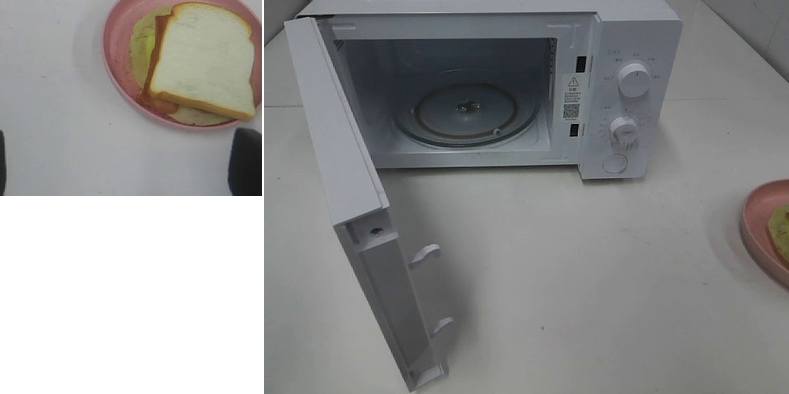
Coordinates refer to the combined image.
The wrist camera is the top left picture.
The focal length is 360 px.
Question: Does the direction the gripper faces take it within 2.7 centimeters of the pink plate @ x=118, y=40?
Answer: No

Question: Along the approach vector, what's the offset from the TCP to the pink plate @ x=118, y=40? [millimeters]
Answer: Close to 329 millimeters.

